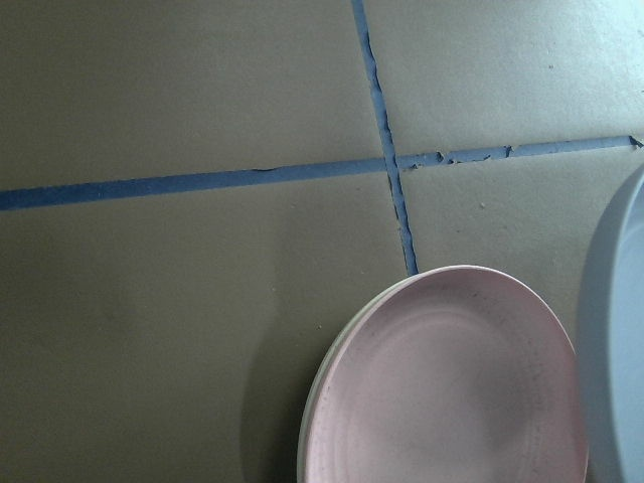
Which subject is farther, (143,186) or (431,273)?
(431,273)

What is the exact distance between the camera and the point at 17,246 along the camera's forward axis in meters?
0.233

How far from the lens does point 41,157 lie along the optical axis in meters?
0.242

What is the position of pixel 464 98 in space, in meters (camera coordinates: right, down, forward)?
(0.115, -0.119, 0.380)

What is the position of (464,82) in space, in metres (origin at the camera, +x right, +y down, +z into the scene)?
(0.116, -0.132, 0.382)

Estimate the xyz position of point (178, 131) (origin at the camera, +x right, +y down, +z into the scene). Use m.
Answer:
(-0.084, -0.066, 0.275)

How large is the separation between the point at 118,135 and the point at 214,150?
5.4cm

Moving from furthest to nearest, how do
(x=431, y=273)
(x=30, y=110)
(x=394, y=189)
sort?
(x=394, y=189), (x=431, y=273), (x=30, y=110)

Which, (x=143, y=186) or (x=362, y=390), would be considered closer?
(x=143, y=186)

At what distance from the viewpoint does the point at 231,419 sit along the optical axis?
270 millimetres

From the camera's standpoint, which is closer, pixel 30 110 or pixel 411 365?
pixel 30 110

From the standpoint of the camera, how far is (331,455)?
275 mm

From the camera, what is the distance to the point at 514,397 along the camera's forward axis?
1.126ft

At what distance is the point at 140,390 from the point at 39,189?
11.7 centimetres

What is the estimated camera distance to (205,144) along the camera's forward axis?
0.281m

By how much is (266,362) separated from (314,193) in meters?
0.112

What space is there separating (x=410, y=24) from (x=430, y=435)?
30.2 centimetres

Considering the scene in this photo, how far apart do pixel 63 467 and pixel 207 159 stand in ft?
0.588

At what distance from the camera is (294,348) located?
0.291 m

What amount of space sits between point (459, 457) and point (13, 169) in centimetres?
32.1

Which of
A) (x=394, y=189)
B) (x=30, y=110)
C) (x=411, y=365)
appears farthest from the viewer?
(x=394, y=189)

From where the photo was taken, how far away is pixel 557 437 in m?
0.348

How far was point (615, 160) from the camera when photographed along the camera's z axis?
462mm
